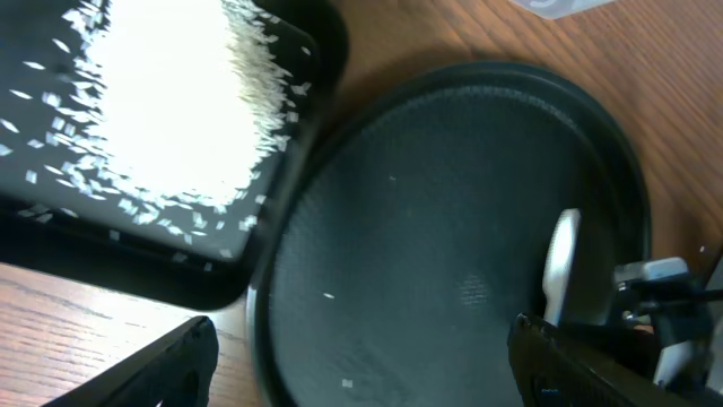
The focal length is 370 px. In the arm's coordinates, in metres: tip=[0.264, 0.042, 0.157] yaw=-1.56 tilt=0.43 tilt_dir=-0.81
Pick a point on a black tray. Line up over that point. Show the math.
Black tray: at (63, 248)
Spot straight below the gripper: (287, 213)
Error right in the image ≈ -0.126 m
Error up in the image ≈ -0.013 m
Image right, in the arm's axes = (cos(yaw), sin(yaw)) = (cos(-1.56), sin(-1.56)) = (0.011, -1.000)
Image up, in the arm's axes = (-sin(yaw), cos(yaw)) = (1.000, 0.011)
Move = error right × image right + error up × image up = -0.126 × (0.011, -1.000) + (-0.013) × (1.000, 0.011) = (-0.014, 0.126) m
Goal = tip + move = (0.264, 0.042) + (-0.014, 0.126) = (0.250, 0.168) m
Length of the move = √((-0.014)² + 0.126²) = 0.127 m
Lined up to begin with (within 0.02 m)? 0.127 ≥ 0.02, so no
